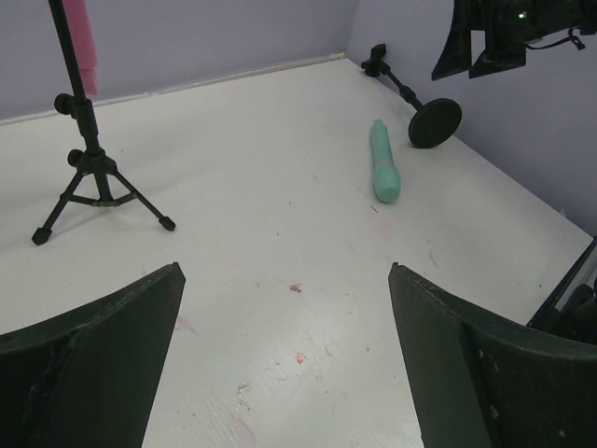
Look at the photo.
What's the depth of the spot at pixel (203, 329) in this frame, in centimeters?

42.1 centimeters.

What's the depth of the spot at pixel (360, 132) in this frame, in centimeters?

75.3 centimeters.

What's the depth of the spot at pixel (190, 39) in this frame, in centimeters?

68.4 centimeters.

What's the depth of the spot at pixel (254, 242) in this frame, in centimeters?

51.7 centimeters.

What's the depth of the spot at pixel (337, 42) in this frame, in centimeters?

95.6 centimeters.

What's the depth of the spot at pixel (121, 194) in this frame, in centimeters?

52.0 centimeters.

